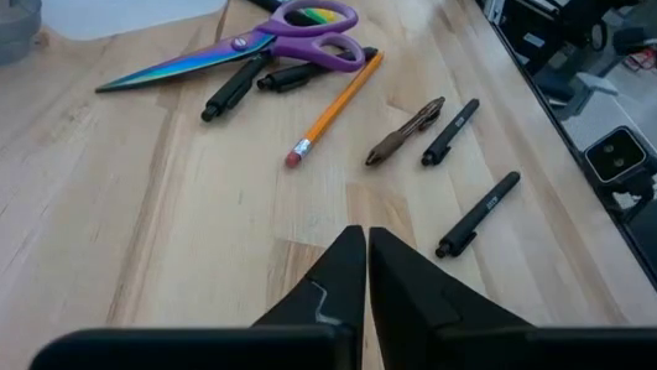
<question>If I drew a straight line from the surface at (x=478, y=72) to the surface at (x=353, y=241), how long would it be?</question>
<answer>41.2 cm</answer>
<question>the camera and the surface at (x=373, y=243) more than 16 cm apart? Reply YES or NO.</question>
<answer>NO</answer>
<question>Judging from the image, how far is the surface at (x=447, y=245) from the surface at (x=373, y=243)?</question>
<answer>15.7 cm</answer>
<question>The surface at (x=202, y=243) from the surface at (x=457, y=90), distance?</question>
<answer>30.3 cm</answer>
<question>What's the distance from my viewpoint to the surface at (x=447, y=245)?</question>
<answer>23.6 cm</answer>
<question>What's nearer the camera in this picture, the surface at (x=202, y=243) or the surface at (x=510, y=92)?</question>
<answer>the surface at (x=202, y=243)</answer>
